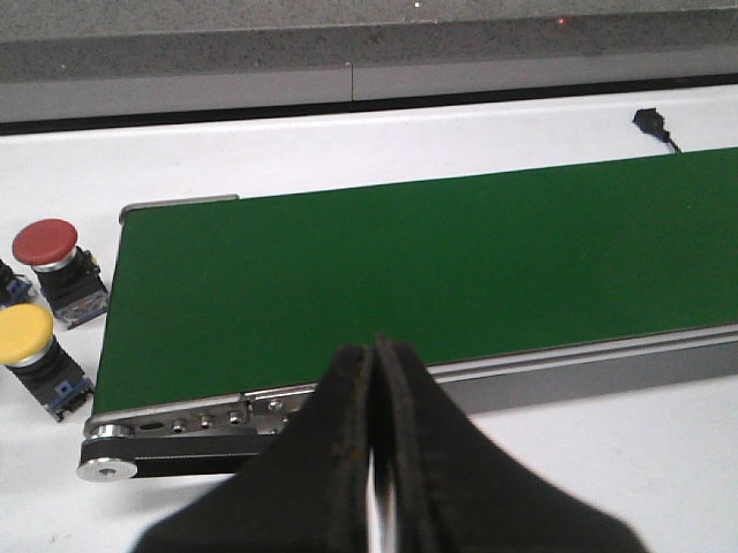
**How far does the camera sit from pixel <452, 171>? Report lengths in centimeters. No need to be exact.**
Roughly 52 centimeters

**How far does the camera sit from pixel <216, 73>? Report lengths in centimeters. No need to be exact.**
Roughly 52 centimeters

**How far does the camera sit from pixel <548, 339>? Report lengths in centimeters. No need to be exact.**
Roughly 33 centimeters

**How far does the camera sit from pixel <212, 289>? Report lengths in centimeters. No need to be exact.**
Roughly 35 centimeters

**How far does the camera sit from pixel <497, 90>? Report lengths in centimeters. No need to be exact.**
Roughly 59 centimeters

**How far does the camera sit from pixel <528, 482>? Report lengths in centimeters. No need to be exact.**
Roughly 7 centimeters

